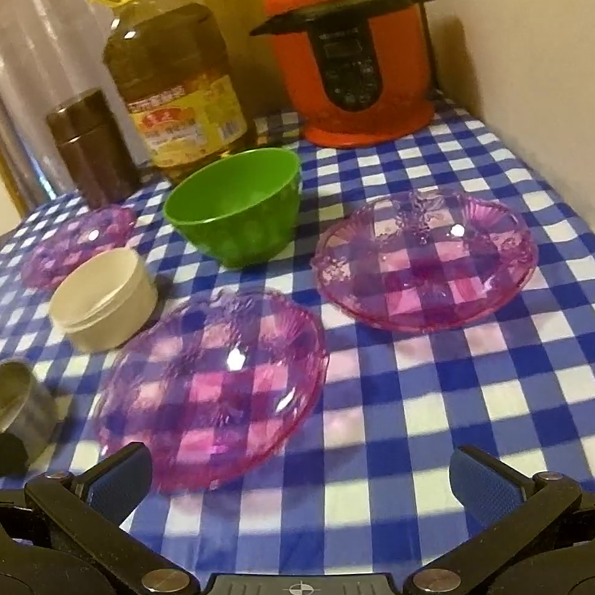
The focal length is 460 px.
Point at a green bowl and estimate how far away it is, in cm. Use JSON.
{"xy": [244, 183], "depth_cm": 50.5}
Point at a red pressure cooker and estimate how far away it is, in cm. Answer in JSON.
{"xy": [351, 52], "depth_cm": 48.5}
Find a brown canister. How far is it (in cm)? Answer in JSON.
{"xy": [83, 128], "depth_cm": 62.2}
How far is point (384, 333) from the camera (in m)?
0.351
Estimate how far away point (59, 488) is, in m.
0.081
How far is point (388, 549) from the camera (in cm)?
23.7
